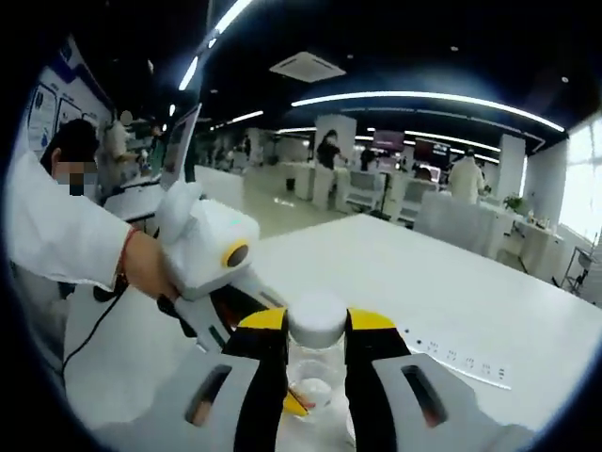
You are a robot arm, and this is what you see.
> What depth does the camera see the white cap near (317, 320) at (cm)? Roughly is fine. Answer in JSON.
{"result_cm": 9}
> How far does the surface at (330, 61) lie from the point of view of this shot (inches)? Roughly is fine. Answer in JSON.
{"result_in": 88}
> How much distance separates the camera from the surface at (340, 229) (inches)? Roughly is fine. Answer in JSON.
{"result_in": 30}
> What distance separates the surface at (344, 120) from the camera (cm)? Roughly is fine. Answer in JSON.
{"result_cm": 442}
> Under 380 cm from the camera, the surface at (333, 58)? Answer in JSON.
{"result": true}
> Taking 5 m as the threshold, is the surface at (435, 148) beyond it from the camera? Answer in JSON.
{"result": false}
